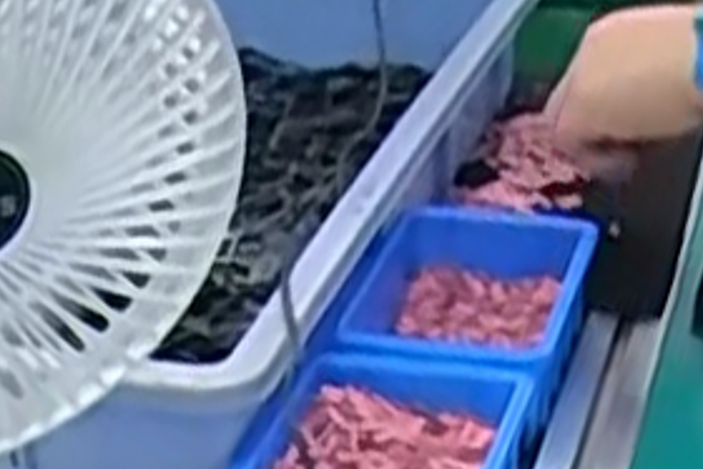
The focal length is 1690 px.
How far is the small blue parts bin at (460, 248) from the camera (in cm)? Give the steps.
Edge pixels: (360, 270), (583, 302)
Real span ≈ 10.2 cm
Span in pixels = √((583 − 360)² + (302 − 270)²) = 225 px
Depth = focal length × real span ÷ span in pixels = 1690 × 10.2 ÷ 225 = 76.6 cm
